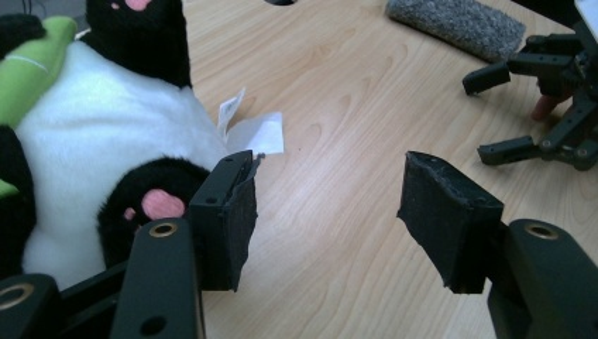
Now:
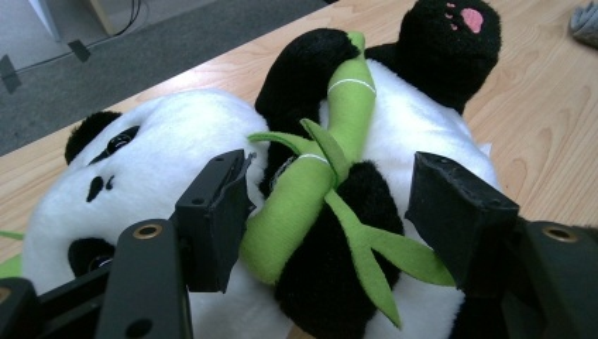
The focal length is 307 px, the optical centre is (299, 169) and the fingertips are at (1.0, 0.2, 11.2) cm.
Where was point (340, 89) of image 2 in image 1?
[2, 65]
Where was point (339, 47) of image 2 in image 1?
[15, 28]
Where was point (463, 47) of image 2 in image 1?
[122, 22]
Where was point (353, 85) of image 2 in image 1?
[11, 61]
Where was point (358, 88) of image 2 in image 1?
[16, 64]
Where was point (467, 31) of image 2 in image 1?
[126, 7]
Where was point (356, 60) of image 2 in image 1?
[39, 40]
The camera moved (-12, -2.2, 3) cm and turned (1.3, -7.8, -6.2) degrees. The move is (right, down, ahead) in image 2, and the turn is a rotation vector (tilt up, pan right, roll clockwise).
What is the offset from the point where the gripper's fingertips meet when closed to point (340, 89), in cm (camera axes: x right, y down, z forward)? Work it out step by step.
Match in image 1: (2, 65)
Lens distortion: small
Corrected for the turn = (2, 65) rotated by (-1.3, 7.8, 6.2) degrees = (86, 58)
Parallax in x = 86 - 340 = -254 px
Pixels from centre = 86 - 299 = -213 px
Depth = (focal length * move right - pixels from centre * move ahead) / parallax = (307 * (-12) - (-213) * 3) / (-254) = (-3684 - (-639)) / (-254) = -3045 / (-254) = 12.0 cm
Right of the camera = (x - centre x) * depth / focal length = (340 - 299) * 12.0 / 307 = 1.6 cm
Down from the camera = (y - centre y) * depth / focal length = (89 - 169) * 12.0 / 307 = -3.1 cm
From the fingertips = (right, down, depth) - fingertips = (1.6, -3.1, 12.0) - (1.0, 0.2, 11.2) = (0.6, -3.3, 0.8) cm
Between the fingers? no
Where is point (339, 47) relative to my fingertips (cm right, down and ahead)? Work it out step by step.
Match in image 1: (15, 28)
Lens distortion: small
Corrected for the turn = (15, 28) rotated by (-1.3, 7.8, 6.2) degrees = (100, 26)
Parallax in x = 100 - 339 = -239 px
Pixels from centre = 100 - 299 = -199 px
Depth = (focal length * move right - pixels from centre * move ahead) / parallax = (307 * (-12) - (-199) * 3) / (-239) = (-3684 - (-597)) / (-239) = -3087 / (-239) = 12.9 cm
Right of the camera = (x - centre x) * depth / focal length = (339 - 299) * 12.9 / 307 = 1.7 cm
Down from the camera = (y - centre y) * depth / focal length = (47 - 169) * 12.9 / 307 = -5.1 cm
From the fingertips = (right, down, depth) - fingertips = (1.7, -5.1, 12.9) - (1.0, 0.2, 11.2) = (0.7, -5.3, 1.7) cm
Between the fingers? no
